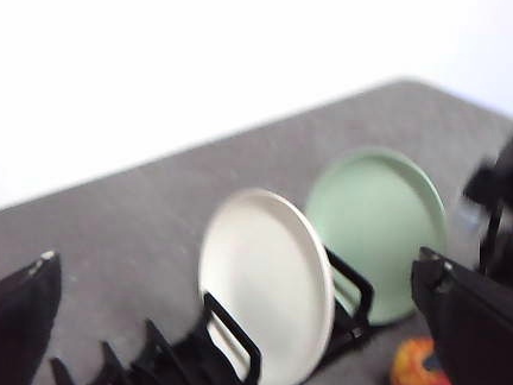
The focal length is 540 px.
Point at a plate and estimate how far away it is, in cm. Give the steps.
Pixel: (263, 264)
Endpoints: (223, 203), (318, 361)
Apparent span = sqrt((318 - 223)^2 + (361 - 203)^2) = 184 px
Physical span ≈ 19.7 cm
Depth = focal length * physical span / apparent span = 540 * 19.7 / 184 = 57.8 cm
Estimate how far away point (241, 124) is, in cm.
105.9
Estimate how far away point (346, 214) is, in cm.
67.9
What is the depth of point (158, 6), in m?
0.861
